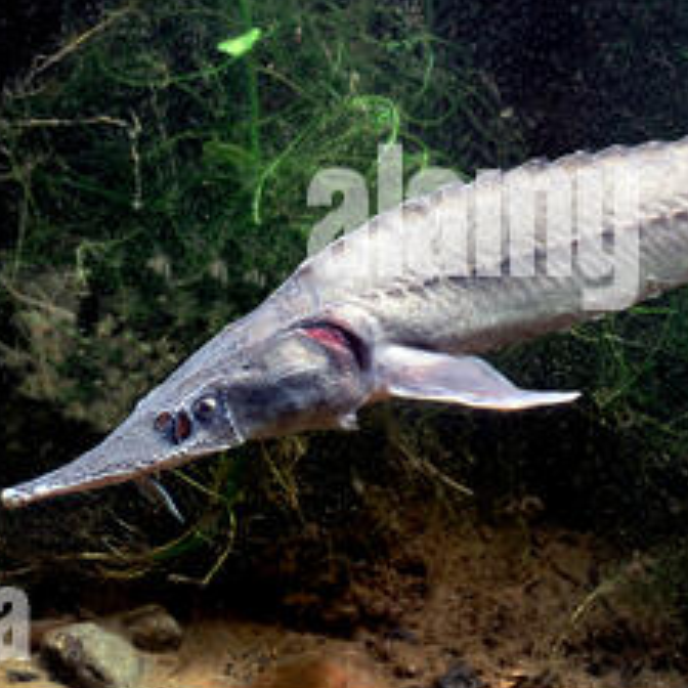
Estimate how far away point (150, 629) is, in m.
3.053
